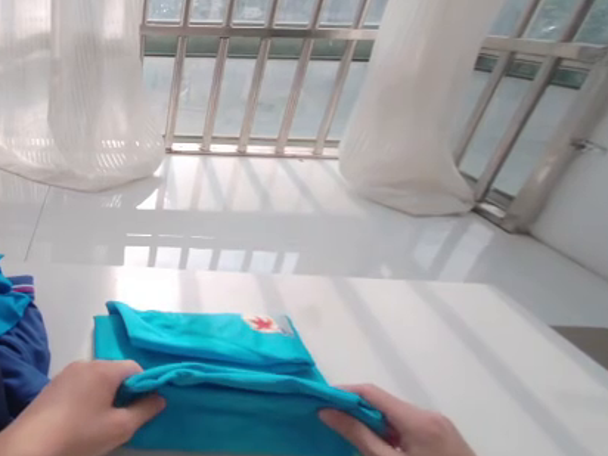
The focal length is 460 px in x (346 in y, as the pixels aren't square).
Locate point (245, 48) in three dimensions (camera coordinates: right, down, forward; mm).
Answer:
(-104, -562, 1092)

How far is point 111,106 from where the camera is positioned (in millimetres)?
979

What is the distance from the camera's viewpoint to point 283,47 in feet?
3.72

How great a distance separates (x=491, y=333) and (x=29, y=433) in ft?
1.75

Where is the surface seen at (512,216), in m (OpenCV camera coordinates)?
(0.364, -0.045, 1.148)

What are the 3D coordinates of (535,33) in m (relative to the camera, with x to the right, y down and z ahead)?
(0.411, -0.484, 1.040)

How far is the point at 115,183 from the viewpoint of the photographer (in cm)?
98.1

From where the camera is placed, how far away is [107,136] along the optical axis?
100.8 cm

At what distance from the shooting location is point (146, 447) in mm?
403

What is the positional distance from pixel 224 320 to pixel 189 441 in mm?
156

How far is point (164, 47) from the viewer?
1.03 metres

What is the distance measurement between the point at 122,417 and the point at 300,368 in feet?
0.67

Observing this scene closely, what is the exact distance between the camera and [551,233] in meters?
1.10

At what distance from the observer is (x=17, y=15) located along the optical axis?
2.521ft

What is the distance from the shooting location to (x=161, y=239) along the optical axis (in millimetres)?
1468
